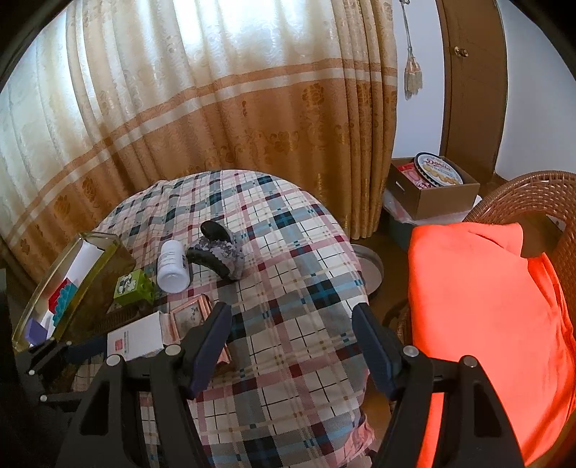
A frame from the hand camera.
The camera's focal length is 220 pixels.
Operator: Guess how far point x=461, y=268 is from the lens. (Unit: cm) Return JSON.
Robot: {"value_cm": 28.6}
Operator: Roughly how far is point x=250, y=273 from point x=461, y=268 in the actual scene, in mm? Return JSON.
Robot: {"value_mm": 332}
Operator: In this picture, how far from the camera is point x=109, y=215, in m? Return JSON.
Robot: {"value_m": 0.367}
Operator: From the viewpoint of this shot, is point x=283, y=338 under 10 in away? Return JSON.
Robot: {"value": true}
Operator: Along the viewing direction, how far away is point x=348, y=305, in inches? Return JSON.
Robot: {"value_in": 6.5}
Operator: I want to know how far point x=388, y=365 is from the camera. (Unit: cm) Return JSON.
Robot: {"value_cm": 6.7}
